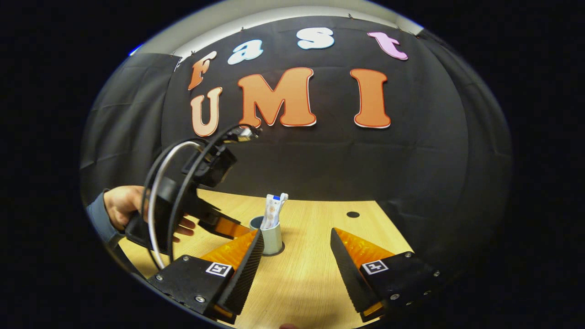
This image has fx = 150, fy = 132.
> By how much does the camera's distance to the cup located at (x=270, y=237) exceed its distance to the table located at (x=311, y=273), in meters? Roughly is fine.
0.06 m
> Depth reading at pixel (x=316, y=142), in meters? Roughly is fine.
0.54 m
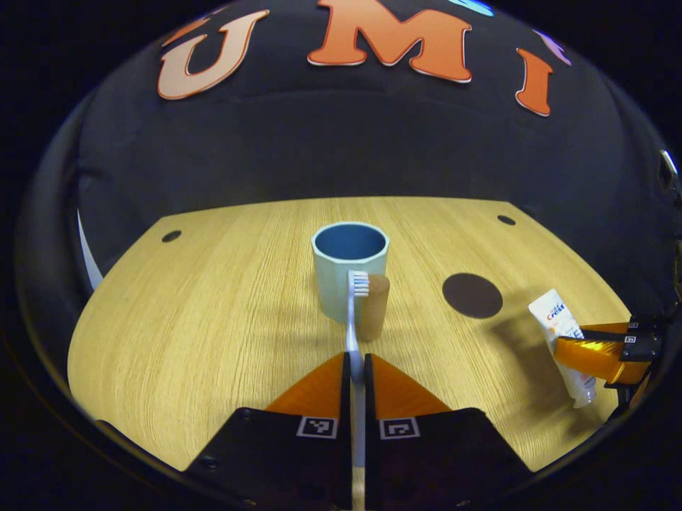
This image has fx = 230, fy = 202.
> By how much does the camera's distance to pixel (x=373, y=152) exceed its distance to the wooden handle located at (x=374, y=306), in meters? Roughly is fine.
0.27 m
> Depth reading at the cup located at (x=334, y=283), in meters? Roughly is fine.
0.25 m
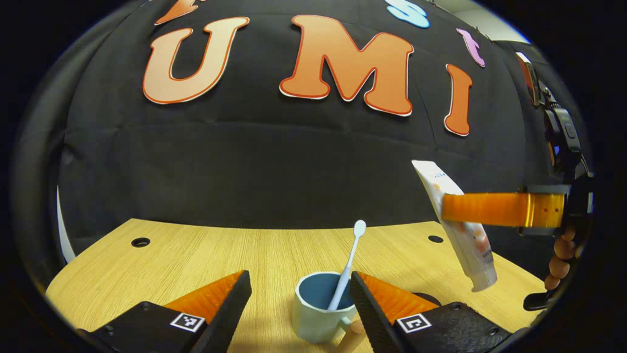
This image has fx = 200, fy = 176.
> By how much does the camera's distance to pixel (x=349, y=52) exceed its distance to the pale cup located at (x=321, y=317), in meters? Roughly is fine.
0.27 m
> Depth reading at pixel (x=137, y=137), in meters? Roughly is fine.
0.36 m
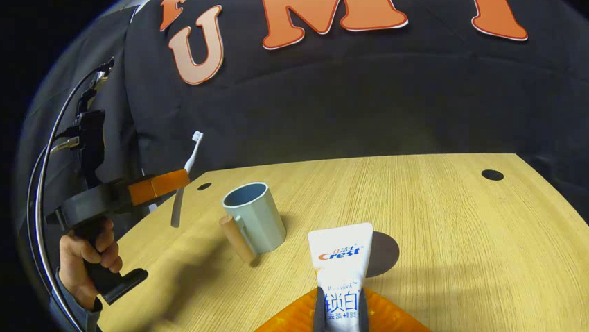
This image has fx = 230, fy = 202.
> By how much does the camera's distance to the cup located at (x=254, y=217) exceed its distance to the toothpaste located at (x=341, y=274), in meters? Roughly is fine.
0.16 m
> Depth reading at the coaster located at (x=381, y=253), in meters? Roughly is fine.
0.24 m
